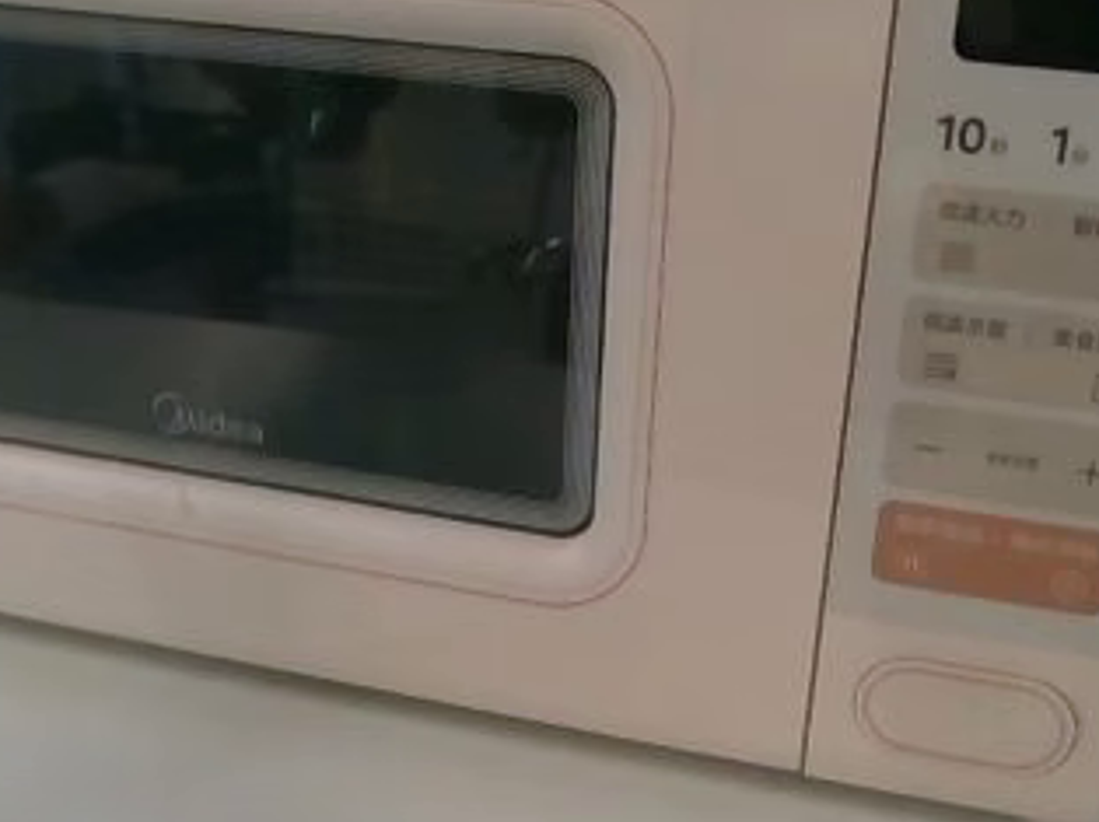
What's your best estimate of how long the button near (974,715) is?
I make the button near (974,715) about 5.6 centimetres.
